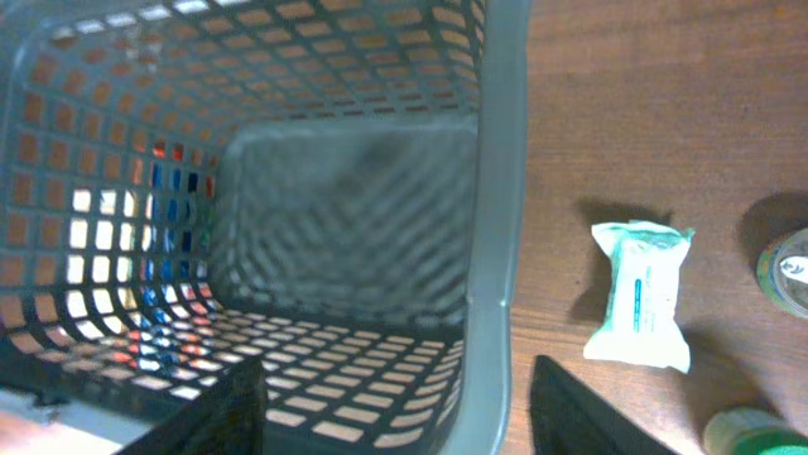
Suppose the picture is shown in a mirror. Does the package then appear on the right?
no
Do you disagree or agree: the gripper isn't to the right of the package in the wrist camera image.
agree
